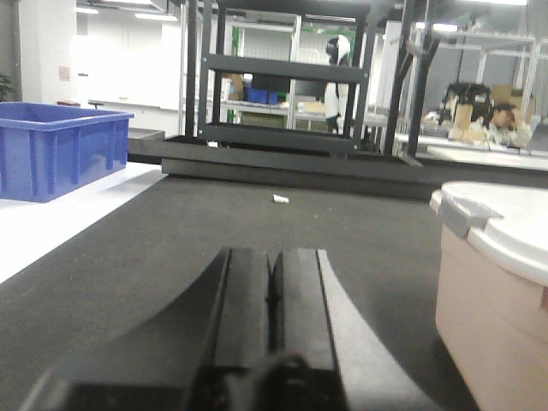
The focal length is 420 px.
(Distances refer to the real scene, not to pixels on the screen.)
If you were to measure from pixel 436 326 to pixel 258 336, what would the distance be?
420mm

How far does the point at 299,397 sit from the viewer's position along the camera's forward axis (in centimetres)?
6.7

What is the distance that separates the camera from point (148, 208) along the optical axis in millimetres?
793

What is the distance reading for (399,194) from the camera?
1011 mm

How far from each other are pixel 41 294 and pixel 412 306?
410 millimetres

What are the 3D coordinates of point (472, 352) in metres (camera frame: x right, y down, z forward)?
(0.165, 0.132, 0.336)

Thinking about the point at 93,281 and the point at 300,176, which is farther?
the point at 300,176

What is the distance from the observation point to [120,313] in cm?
42.8

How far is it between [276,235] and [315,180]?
14.18 inches

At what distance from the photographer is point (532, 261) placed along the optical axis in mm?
262

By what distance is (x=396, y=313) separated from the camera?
474mm

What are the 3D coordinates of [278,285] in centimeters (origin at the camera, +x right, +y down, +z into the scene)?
(0.3, 2.3, 9.6)

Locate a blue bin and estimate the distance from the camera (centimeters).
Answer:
(60, 145), 82.5 centimeters

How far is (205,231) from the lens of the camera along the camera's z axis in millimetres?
691

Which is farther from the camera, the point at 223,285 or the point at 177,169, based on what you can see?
the point at 177,169

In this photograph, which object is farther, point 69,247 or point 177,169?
point 177,169

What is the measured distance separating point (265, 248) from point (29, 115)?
0.709 metres

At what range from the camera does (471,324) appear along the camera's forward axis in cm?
34.0
